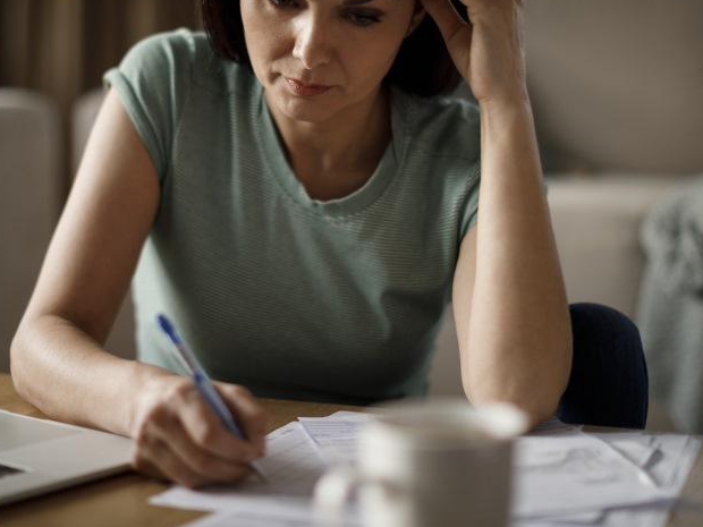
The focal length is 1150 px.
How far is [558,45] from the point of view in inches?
124

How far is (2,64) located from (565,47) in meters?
1.93

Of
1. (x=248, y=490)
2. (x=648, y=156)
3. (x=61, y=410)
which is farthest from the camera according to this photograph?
(x=648, y=156)

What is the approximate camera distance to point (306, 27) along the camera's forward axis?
110 centimetres

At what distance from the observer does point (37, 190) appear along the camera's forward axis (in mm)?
2724

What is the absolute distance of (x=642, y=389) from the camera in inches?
42.6

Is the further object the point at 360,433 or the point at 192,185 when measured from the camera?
the point at 192,185

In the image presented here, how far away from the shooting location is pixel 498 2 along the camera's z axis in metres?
1.17

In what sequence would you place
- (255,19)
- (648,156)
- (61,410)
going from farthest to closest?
(648,156) > (255,19) > (61,410)

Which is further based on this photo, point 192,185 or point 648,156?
point 648,156

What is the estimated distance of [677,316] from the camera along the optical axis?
233 centimetres

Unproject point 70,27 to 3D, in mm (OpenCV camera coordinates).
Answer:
(-959, -807, 3875)

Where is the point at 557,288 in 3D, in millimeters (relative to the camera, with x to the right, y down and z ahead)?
(188, 23, 1069)

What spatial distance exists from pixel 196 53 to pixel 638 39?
6.78ft

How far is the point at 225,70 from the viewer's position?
133cm

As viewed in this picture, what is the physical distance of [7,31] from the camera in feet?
12.7

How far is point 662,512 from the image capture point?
713mm

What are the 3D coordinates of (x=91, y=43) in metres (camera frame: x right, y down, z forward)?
(-0.91, -0.77, 3.98)

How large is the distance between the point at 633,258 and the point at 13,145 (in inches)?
55.5

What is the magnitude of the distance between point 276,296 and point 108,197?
0.22m

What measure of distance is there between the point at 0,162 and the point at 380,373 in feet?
5.22

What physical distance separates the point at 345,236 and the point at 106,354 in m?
0.39

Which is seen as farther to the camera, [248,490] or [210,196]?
[210,196]
